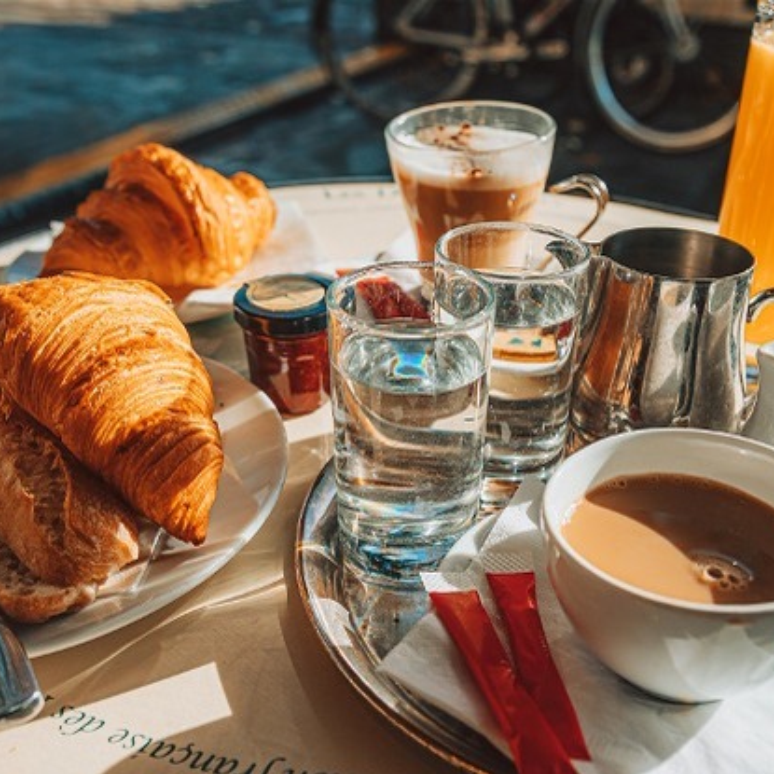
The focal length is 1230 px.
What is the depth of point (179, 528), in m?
0.442
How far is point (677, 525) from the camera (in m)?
0.395
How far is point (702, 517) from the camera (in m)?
0.398
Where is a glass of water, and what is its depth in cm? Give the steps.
Position in the image: (407, 411)
Endpoints: (400, 582), (414, 262)
Size in the image = √((414 − 400)² + (582 − 262)²) = 320 px
Physical size ≈ 11.4 cm
Distance = focal length × physical size ÷ size in the image = 1230 × 11.4 ÷ 320 = 43.8 cm
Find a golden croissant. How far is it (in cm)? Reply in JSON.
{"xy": [107, 385], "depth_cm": 48.4}
